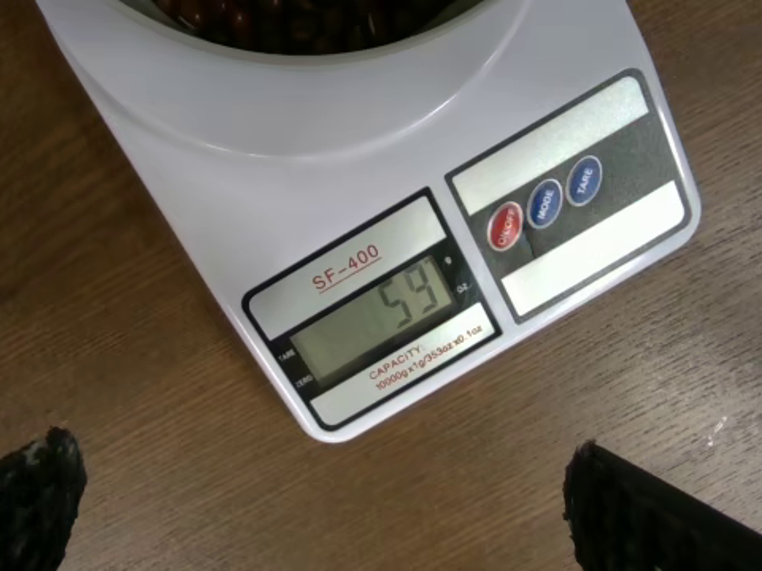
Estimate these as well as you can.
Measured along the approach axis, the fingertips are short of the scale near (416, 189) by 0.08 metres.
To center the scale near (416, 189) on the tool axis, the gripper moves 0.03 metres right and 0.03 metres up.
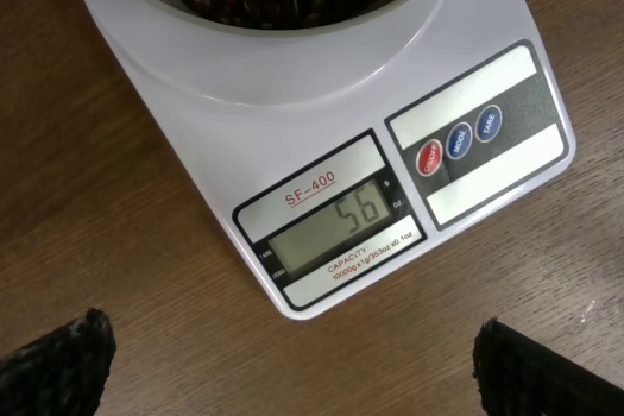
Measured along the approach axis, the fingertips are short of the scale near (363, 130) by 0.08 metres.
To center the scale near (363, 130) on the tool axis, the gripper moves 0.03 metres right and 0.03 metres up.
